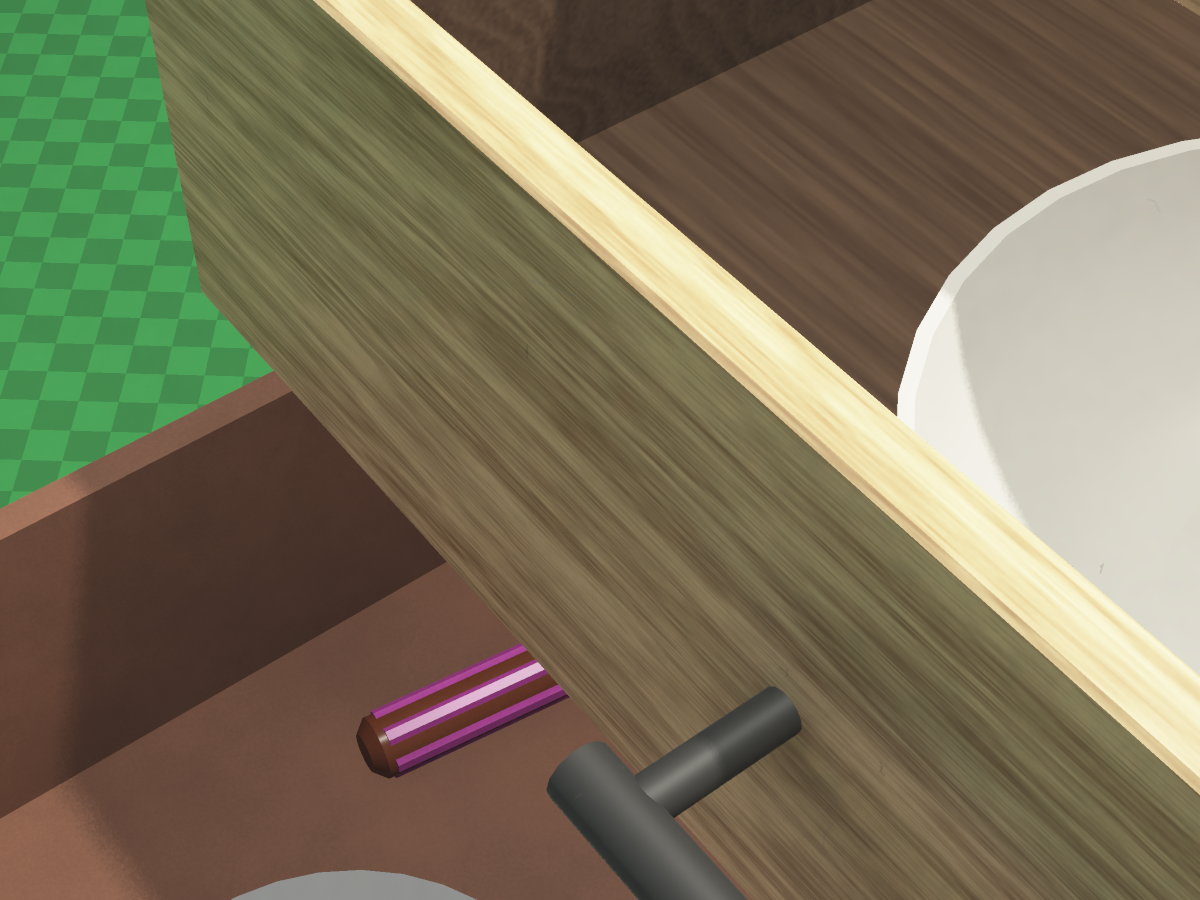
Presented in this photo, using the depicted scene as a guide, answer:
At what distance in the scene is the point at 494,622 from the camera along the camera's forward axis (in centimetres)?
51.6

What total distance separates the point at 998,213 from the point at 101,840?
25.9 centimetres

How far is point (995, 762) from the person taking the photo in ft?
0.80

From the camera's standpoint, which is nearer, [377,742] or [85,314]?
[377,742]

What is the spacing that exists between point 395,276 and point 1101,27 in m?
0.24

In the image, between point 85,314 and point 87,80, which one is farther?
point 87,80

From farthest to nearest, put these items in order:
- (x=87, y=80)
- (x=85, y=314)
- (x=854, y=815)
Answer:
(x=87, y=80) → (x=85, y=314) → (x=854, y=815)

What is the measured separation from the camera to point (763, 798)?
305 millimetres

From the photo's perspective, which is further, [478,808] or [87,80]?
[87,80]

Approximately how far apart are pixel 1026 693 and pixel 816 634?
0.04m

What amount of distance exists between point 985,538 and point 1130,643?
0.02 metres

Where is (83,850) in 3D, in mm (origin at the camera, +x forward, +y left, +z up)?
(470, 124, -96)

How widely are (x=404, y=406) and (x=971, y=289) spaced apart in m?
0.11

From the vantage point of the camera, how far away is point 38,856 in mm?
469

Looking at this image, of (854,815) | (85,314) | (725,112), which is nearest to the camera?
(854,815)

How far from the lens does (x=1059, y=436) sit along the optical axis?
375 mm

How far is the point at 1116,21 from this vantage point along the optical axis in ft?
1.60

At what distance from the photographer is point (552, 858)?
47.0cm

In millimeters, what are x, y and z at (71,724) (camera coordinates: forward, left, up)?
(470, 127, -66)

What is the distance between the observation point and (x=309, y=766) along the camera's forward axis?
19.15 inches

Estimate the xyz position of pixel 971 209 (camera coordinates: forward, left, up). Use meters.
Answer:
(0.441, -0.084, 0.054)

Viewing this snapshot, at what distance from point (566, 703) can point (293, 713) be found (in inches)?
2.73

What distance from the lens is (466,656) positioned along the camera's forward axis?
1.670 feet
